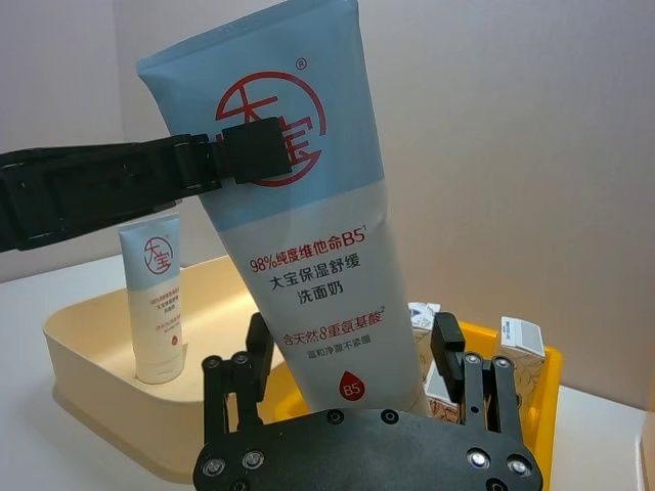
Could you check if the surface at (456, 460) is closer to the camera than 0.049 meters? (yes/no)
No
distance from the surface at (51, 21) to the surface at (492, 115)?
Just about 0.736 meters.
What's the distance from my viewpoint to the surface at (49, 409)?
Close to 0.385 meters.
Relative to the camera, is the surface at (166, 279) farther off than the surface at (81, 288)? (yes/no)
No
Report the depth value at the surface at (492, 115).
I'd say 0.444 meters.
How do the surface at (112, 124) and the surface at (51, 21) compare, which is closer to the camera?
The surface at (51, 21), by the look of it.
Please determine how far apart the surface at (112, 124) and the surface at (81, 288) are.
Straight line: 0.344 meters.
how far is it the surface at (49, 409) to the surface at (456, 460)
I get 0.425 meters.
